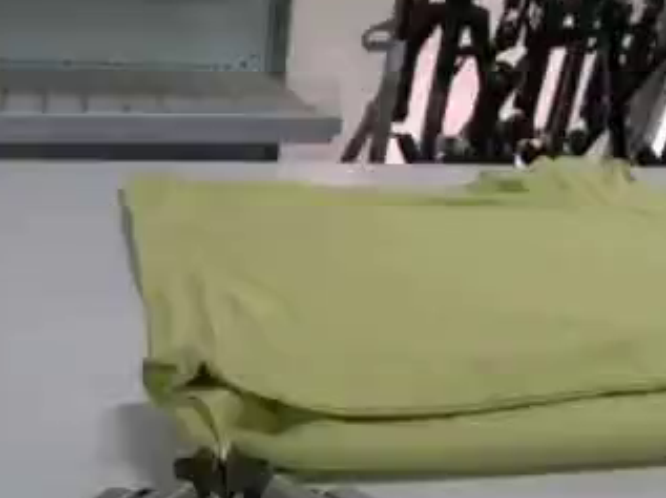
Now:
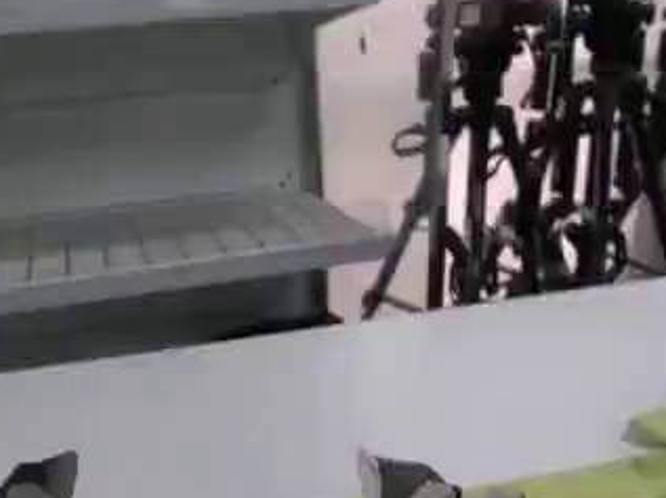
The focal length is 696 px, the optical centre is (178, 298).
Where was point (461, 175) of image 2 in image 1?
[425, 77]
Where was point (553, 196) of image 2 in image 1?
[514, 112]
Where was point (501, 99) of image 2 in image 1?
[478, 0]
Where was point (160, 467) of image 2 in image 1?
[14, 244]
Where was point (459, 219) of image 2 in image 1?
[416, 123]
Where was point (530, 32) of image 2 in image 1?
out of view
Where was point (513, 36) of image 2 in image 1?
out of view
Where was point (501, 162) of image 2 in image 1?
[465, 62]
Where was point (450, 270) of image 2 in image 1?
hidden
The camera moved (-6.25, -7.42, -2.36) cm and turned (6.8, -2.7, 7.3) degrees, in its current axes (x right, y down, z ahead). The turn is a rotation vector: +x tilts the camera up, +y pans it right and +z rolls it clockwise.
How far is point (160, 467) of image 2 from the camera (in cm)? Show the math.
Match in image 1: (14, 244)
Lens distortion: small
Without the rotation = (14, 244) rotated by (-6.8, 2.7, -7.3) degrees = (48, 346)
Parallax in y = 346 - 467 = -121 px
Pixels from centre = 346 - 298 = 48 px
Depth = (focal length * move down - pixels from centre * move ahead) / parallax = (696 * (-7.42) - 48 * (-2.36)) / (-121) = (-5164.32 - (-113.28)) / (-121) = -5051.04 / (-121) = 41.7 cm
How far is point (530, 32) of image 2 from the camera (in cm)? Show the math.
Match in image 1: out of view, so can't triangulate
Depth by eye: about 105.6 cm
